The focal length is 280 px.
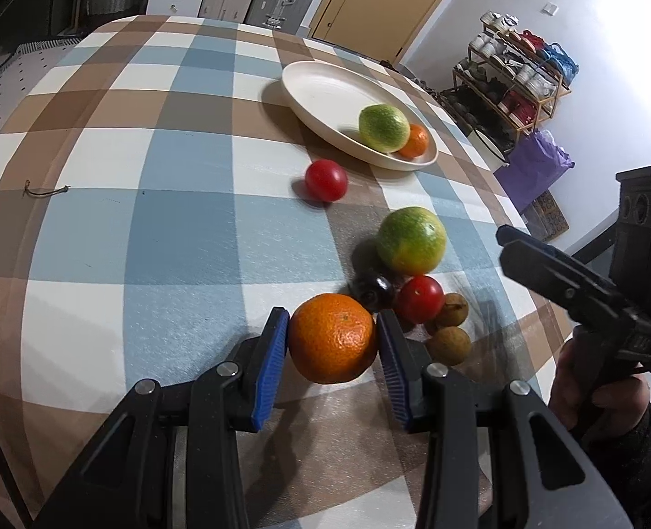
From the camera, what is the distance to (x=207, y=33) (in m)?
0.29

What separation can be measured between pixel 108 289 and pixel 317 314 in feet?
0.35

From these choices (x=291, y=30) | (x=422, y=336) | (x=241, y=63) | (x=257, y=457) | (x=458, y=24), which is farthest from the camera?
(x=458, y=24)

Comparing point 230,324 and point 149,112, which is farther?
point 149,112

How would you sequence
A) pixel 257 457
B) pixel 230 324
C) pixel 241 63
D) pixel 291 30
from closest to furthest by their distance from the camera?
pixel 257 457, pixel 230 324, pixel 241 63, pixel 291 30

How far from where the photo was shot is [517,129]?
1.13 m

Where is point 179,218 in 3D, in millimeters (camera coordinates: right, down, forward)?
(-86, -25, 149)

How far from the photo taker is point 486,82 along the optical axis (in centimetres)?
125.1

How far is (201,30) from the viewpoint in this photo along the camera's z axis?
0.951ft

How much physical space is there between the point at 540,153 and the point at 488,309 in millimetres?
1310

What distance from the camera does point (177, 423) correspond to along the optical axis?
6.6cm

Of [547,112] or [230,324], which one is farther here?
[547,112]

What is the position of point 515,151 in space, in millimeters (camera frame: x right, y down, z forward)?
(998, -578, 1148)

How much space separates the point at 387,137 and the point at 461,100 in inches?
68.66

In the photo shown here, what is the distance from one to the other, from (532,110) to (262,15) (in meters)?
1.65

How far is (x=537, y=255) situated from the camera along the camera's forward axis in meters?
0.10

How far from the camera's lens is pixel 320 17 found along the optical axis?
1591mm

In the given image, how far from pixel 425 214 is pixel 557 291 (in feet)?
0.32

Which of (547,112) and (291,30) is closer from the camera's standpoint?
(547,112)

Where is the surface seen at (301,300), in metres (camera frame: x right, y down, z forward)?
(-0.014, 0.020, 0.159)

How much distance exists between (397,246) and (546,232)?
5.105 ft

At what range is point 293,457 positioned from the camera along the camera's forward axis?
113mm

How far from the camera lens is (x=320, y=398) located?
0.442 ft
